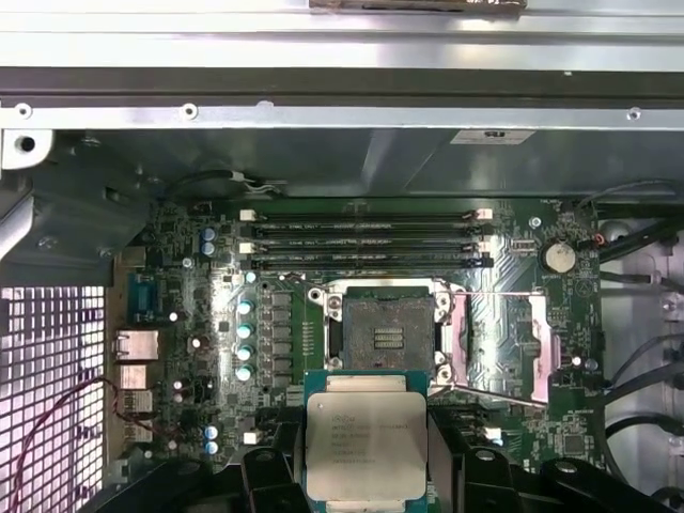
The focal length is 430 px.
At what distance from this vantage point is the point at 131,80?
128 mm

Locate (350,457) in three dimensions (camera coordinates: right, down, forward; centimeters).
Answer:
(0.3, 7.0, 15.0)

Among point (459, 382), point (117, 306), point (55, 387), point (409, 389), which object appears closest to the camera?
point (409, 389)

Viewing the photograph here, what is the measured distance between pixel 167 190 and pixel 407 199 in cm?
14.8

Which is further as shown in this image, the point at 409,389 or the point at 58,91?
the point at 409,389

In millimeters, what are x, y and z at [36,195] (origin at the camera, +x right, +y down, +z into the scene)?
(-102, -23, 141)

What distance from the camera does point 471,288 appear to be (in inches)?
11.00

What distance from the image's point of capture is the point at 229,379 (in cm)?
27.3

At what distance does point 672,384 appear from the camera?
0.294m

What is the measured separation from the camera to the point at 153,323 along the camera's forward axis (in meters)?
0.264

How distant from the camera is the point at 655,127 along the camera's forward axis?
0.438ft

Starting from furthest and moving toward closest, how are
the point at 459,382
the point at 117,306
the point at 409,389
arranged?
the point at 459,382 → the point at 117,306 → the point at 409,389

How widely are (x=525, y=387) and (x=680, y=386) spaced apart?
0.116 m

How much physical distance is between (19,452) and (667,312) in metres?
0.383

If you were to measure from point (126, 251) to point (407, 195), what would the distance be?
7.00 inches

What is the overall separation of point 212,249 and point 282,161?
9.1 centimetres

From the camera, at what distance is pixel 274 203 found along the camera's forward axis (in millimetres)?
278

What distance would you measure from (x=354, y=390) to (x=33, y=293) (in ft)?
0.466

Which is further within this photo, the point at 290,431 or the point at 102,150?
the point at 102,150

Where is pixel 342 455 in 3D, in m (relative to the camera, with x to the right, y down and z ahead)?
(0.001, 0.069, 0.150)

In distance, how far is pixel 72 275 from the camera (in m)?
0.193

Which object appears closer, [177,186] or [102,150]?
[102,150]

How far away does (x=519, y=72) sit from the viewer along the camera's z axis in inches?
5.05
